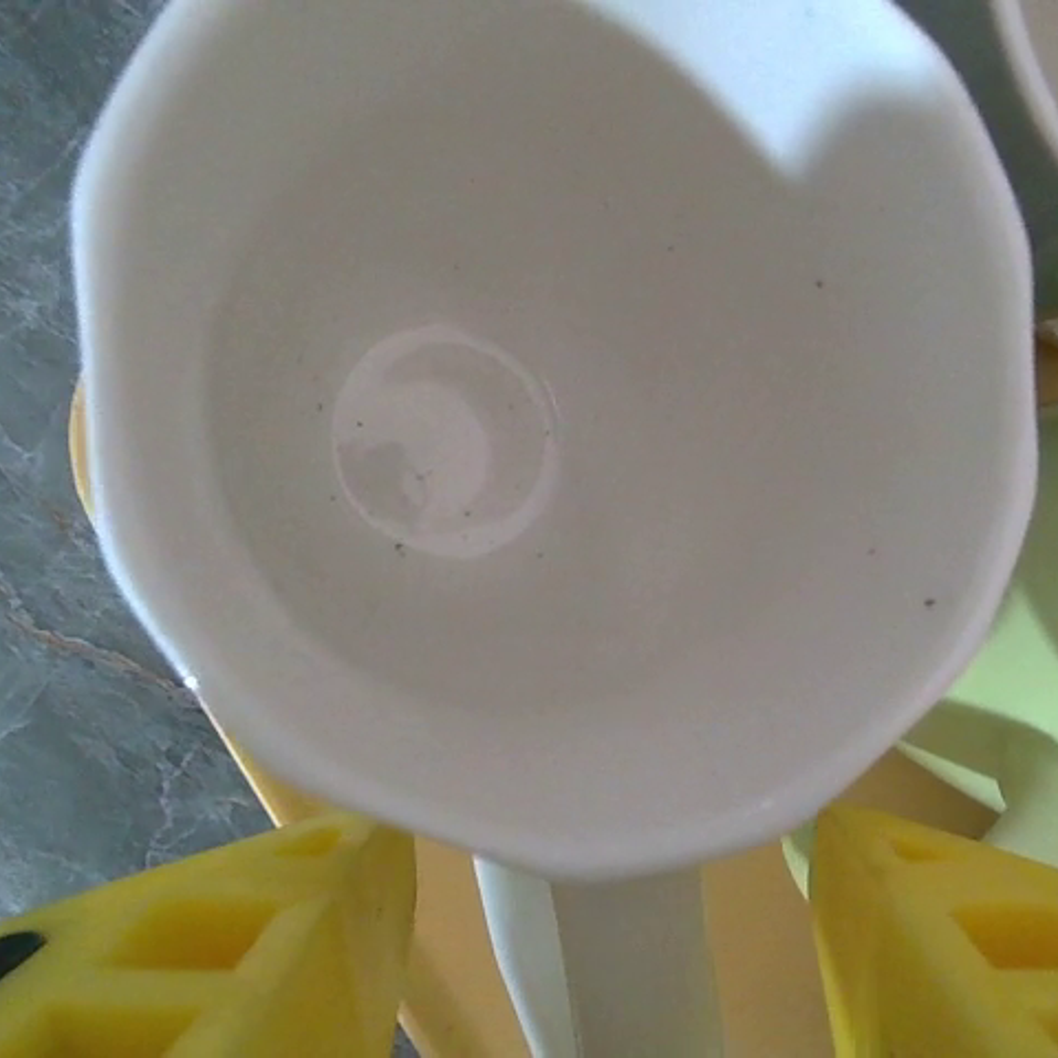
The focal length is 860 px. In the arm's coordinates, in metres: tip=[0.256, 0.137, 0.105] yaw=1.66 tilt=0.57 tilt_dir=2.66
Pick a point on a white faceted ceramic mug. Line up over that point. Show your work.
White faceted ceramic mug: pixel (563, 419)
Spot straight below the gripper: (472, 700)
Error right in the picture ≈ 0.004 m
Error up in the picture ≈ 0.051 m
Picture right, in the arm's axes = (cos(yaw), sin(yaw)) = (cos(1.66), sin(1.66)) = (-0.089, 0.996)
Picture up, in the arm's axes = (-sin(yaw), cos(yaw)) = (-0.996, -0.089)
Move = error right × picture right + error up × picture up = 0.004 × (-0.089, 0.996) + 0.051 × (-0.996, -0.089) = (-0.051, -0.001) m
New position = tip + move = (0.256, 0.137) + (-0.051, -0.001) = (0.205, 0.136) m
Length of the move = √((-0.051)² + (-0.001)²) = 0.051 m
Already lined up (within 0.02 m)? 0.051 ≥ 0.02, so no
